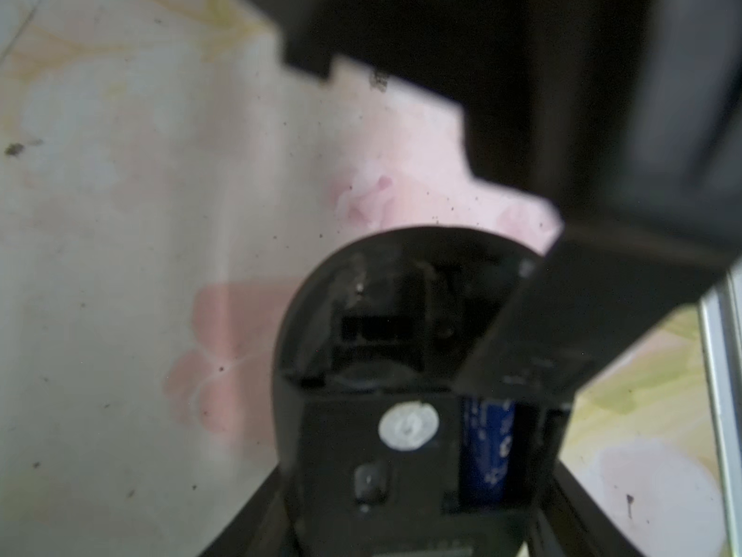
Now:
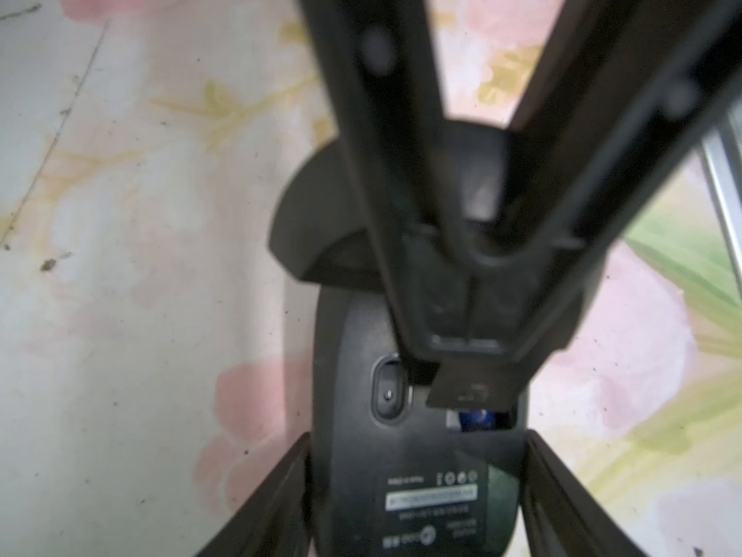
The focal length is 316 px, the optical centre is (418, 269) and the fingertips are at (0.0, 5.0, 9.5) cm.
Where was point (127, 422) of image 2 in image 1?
[93, 325]
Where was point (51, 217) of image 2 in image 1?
[21, 98]
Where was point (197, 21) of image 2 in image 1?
out of view
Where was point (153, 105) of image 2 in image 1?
[148, 0]
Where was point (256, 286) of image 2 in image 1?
[246, 208]
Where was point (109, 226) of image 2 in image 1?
[87, 119]
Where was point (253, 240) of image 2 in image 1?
[246, 159]
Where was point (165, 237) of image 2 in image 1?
[150, 141]
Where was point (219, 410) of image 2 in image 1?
[196, 325]
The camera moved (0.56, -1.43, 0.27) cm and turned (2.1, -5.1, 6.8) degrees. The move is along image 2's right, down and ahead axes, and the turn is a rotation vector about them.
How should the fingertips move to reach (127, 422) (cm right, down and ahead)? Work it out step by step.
Same point in image 1: (93, 325)
Lens distortion: small, but non-square pixels can throw off triangulation
Depth by eye ≈ 9.6 cm
Right of the camera ≈ -8.8 cm
Down from the camera ≈ 4.4 cm
Offset = (right, down, depth) - fingertips = (-8.8, 4.4, 9.6) - (0.0, 5.0, 9.5) = (-8.8, -0.6, 0.1) cm
Between the fingers? no
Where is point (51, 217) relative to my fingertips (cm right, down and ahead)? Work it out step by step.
Same point in image 1: (21, 98)
Lens distortion: small, but non-square pixels can throw off triangulation
Depth by eye ≈ 10.4 cm
Right of the camera = (x - centre x) * depth / focal length = (51 - 418) * 10.4 / 316 = -12.1 cm
Down from the camera = (y - centre y) * depth / focal length = (217 - 269) * 10.4 / 316 = -1.7 cm
Offset = (right, down, depth) - fingertips = (-12.1, -1.7, 10.4) - (0.0, 5.0, 9.5) = (-12.1, -6.7, 0.9) cm
Between the fingers? no
